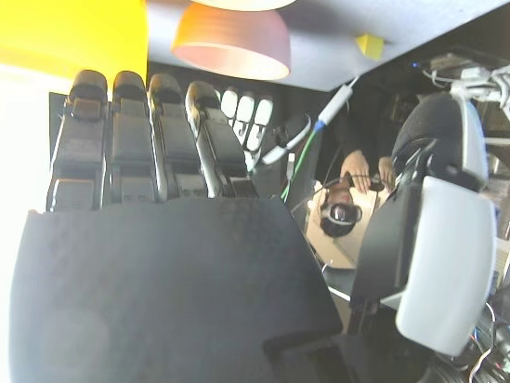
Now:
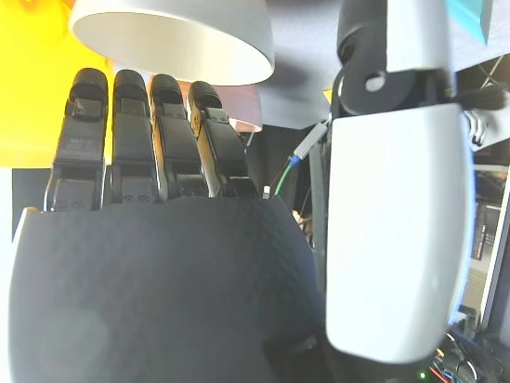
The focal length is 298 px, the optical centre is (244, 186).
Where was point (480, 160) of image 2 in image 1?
out of view
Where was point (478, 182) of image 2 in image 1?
out of view
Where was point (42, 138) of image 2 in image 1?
[84, 54]
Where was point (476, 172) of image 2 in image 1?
out of view
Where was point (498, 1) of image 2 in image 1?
out of view
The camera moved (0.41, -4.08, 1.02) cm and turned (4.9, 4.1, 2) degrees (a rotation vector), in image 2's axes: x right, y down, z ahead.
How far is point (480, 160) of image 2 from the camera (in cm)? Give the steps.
In image 1: out of view, so can't triangulate
Estimated depth: about 152.1 cm
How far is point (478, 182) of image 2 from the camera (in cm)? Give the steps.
In image 1: out of view, so can't triangulate
Estimated depth: about 165.4 cm
